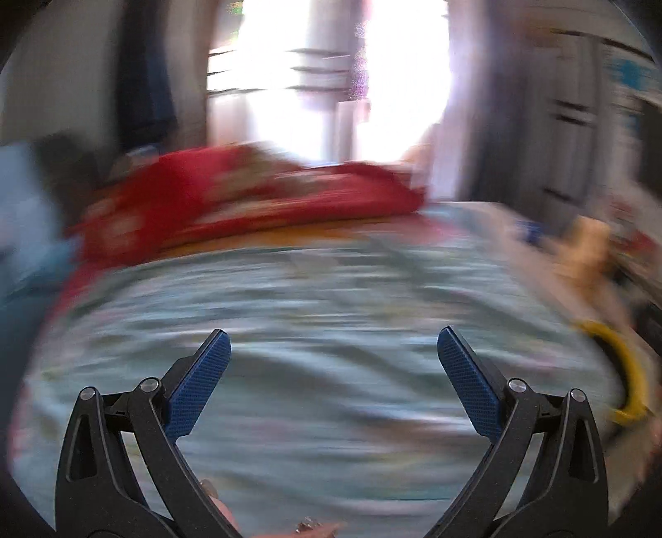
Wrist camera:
- distance camera the surface at [237, 369]
- 0.21 metres
- In this picture, how far from the camera is the surface at [538, 253]?
- 0.78 metres
- Need depth of the surface at [432, 170] from the camera.
- 1.92 metres
- Camera distance of the surface at [529, 234]?
- 0.84 metres
- Of the two, the surface at [460, 64] and the surface at [430, 86], which one is farther back?
- The surface at [430, 86]
- Give the 3D distance separating the surface at [514, 184] and the surface at [460, 64].
- 1.14 metres
- Find the distance between the surface at [514, 184] and the camera.
- 1.76 metres
